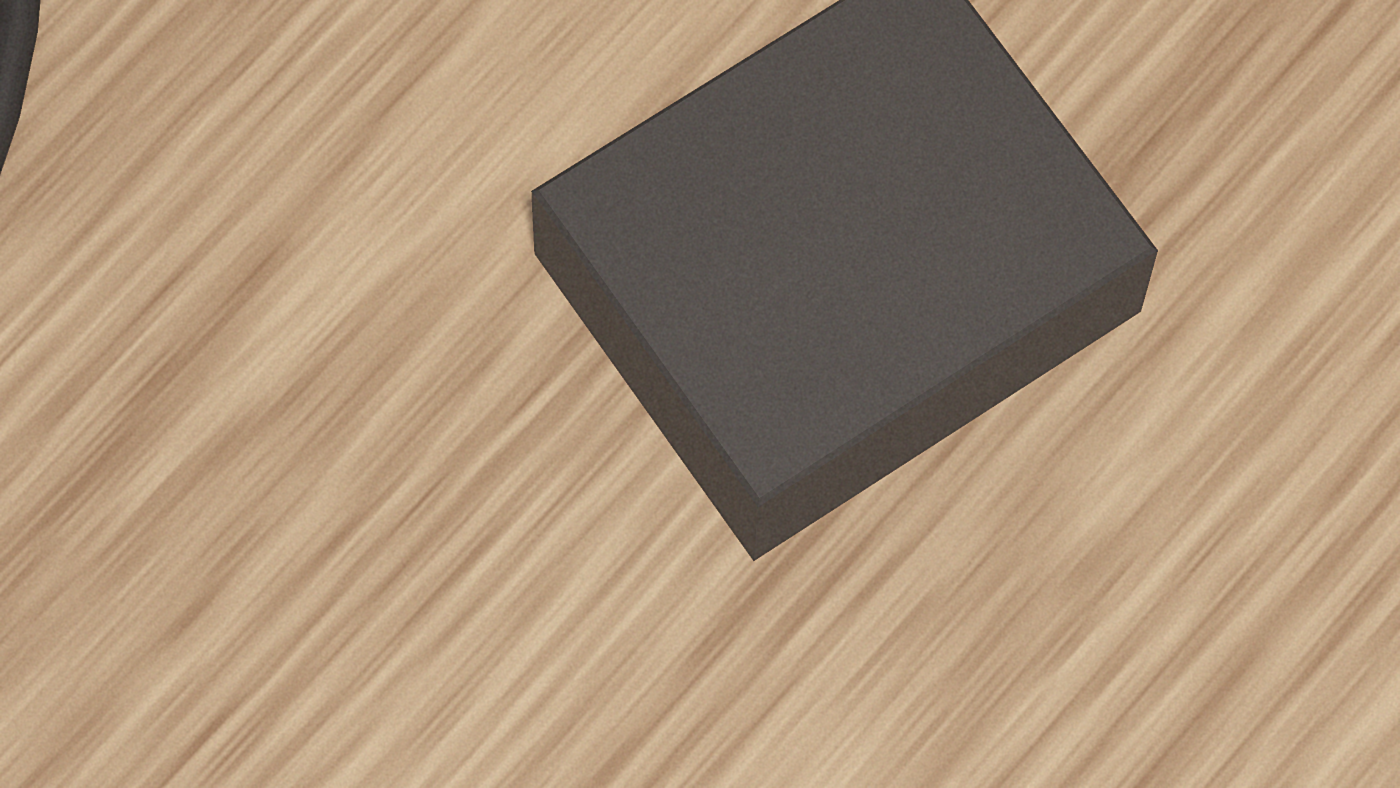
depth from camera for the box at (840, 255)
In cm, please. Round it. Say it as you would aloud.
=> Seventy-two centimetres
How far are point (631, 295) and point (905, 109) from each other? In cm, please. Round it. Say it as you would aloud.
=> Five centimetres
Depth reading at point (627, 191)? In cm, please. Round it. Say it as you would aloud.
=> Seventy-two centimetres
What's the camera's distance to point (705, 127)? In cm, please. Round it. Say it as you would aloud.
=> Seventy-two centimetres
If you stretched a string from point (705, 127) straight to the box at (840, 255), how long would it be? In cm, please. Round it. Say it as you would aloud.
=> Three centimetres
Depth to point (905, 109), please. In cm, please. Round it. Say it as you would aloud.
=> Seventy-two centimetres
